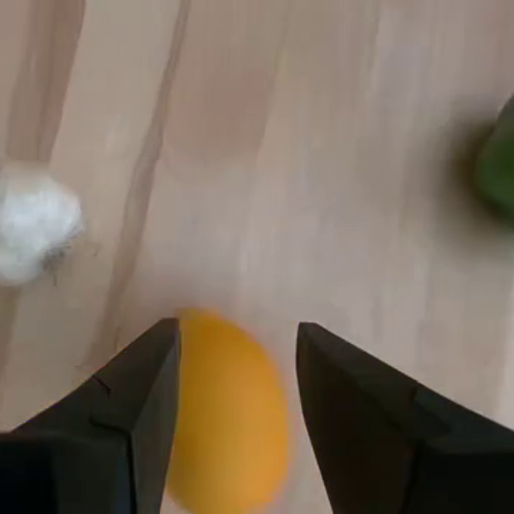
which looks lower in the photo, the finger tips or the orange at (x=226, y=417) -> the orange at (x=226, y=417)
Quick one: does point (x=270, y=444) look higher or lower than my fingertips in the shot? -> lower
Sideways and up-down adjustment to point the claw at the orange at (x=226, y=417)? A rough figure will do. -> left 2 mm; down 52 mm
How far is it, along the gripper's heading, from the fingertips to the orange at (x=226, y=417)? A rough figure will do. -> about 35 mm
